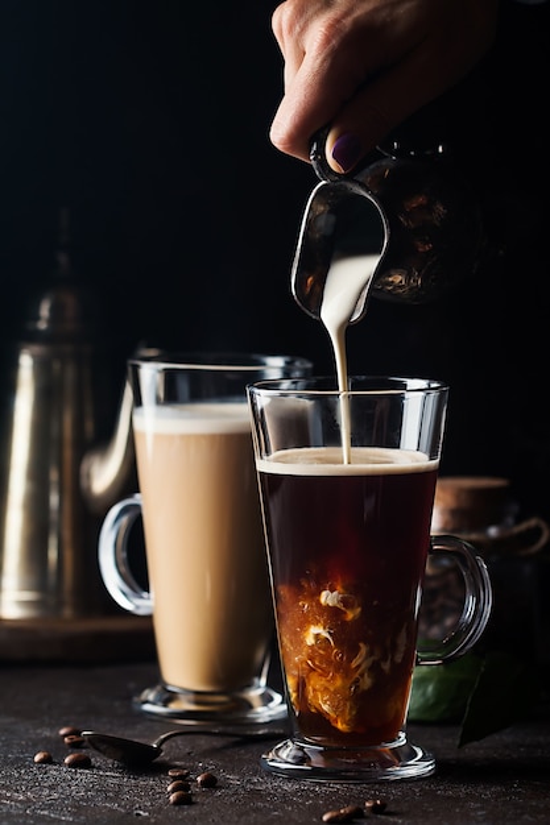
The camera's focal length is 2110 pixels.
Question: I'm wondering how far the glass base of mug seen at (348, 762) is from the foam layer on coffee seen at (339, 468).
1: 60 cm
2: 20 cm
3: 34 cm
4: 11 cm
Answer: 4

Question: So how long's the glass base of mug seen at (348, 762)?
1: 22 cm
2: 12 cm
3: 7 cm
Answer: 3

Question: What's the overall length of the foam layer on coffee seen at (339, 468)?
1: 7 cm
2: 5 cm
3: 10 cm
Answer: 1

